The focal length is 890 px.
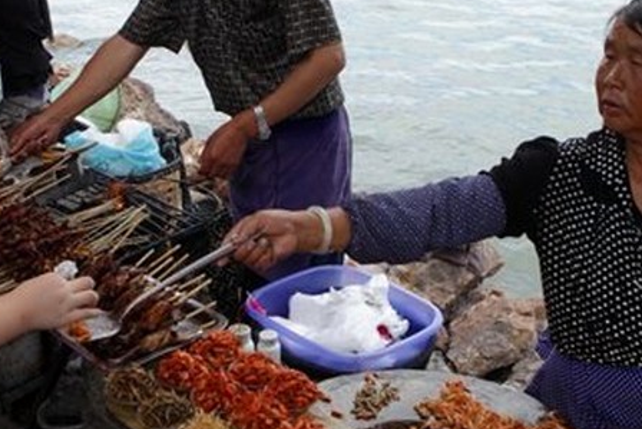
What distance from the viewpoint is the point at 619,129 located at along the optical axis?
309 centimetres

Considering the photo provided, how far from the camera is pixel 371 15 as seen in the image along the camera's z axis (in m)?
22.4

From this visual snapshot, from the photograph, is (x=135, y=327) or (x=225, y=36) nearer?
(x=135, y=327)

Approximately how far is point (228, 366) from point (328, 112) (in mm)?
1737

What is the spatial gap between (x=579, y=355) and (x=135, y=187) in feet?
8.77

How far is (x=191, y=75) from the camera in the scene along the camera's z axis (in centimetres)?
1796

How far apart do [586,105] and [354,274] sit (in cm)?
1180

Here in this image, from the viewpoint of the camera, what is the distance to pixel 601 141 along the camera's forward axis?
3270 mm

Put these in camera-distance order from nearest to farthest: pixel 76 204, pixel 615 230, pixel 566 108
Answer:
pixel 615 230, pixel 76 204, pixel 566 108

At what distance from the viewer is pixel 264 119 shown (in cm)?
428

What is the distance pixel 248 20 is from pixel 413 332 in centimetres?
189

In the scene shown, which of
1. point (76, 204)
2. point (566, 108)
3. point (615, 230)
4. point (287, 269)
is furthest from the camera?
point (566, 108)

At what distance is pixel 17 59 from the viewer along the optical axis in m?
5.96

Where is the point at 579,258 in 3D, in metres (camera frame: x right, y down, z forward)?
(0.91, 0.16, 3.26)

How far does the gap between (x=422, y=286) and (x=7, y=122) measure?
383cm

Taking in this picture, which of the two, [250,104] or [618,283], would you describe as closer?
[618,283]

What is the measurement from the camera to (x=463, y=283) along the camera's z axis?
7.76m

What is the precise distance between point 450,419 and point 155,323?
3.93ft

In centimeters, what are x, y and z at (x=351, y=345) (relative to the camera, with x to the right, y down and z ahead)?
(15, 67, 459)

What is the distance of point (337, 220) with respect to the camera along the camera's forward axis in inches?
131

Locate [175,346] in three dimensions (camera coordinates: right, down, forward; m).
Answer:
(-0.56, 0.51, 3.39)

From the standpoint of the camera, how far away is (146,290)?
3.28m

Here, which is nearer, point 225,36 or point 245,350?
point 245,350
